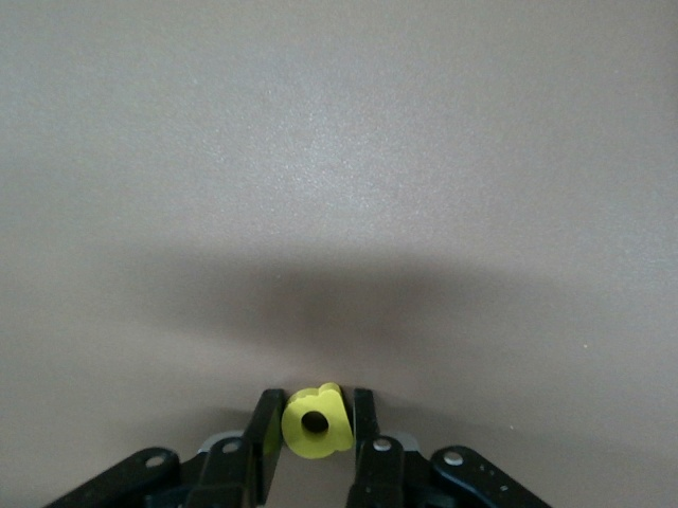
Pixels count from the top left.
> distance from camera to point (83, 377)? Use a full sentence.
Along the camera's viewing axis, point (83, 377) is 6.2in out.
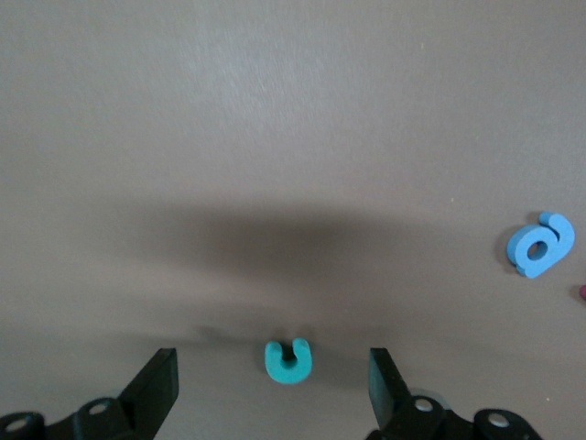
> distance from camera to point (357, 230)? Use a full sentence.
Along the camera's viewing axis, point (357, 230) is 7.2in out.
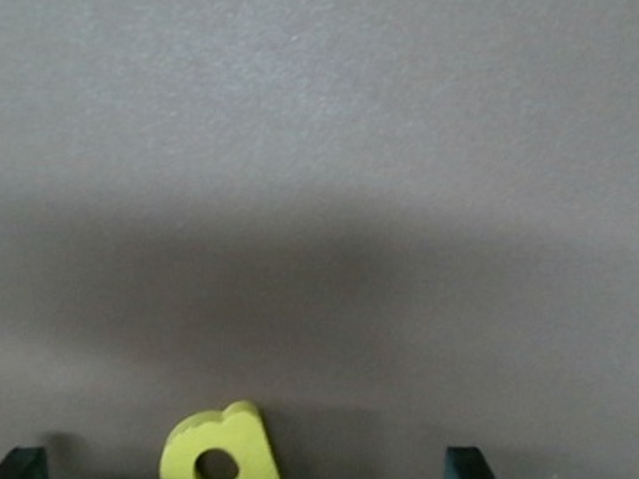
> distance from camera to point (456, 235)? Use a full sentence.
Along the camera's viewing axis, point (456, 235) is 6.4in out.
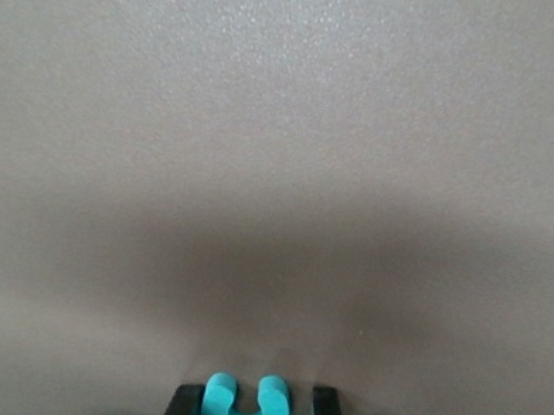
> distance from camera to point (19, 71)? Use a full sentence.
Along the camera's viewing axis, point (19, 71) is 5.7in out.
